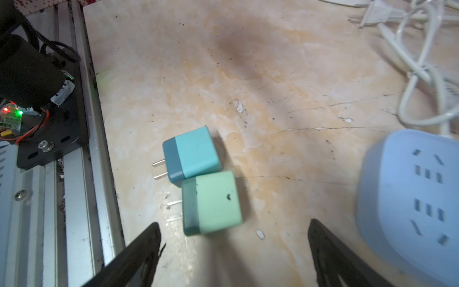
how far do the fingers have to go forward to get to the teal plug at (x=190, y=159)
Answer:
Approx. 0.06 metres
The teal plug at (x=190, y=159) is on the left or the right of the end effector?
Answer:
Left
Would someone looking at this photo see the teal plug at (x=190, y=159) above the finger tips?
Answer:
Yes
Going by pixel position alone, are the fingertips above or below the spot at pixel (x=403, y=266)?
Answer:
Above
